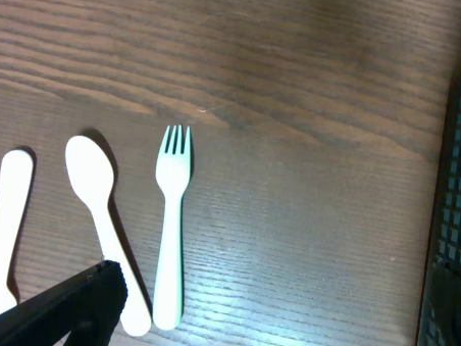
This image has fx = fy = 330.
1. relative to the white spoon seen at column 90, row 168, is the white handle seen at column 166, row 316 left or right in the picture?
Right.
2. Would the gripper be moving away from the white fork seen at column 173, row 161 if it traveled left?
No.
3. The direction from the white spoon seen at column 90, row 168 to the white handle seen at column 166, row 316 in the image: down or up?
Down.
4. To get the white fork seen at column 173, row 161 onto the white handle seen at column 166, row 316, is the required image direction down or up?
Down.
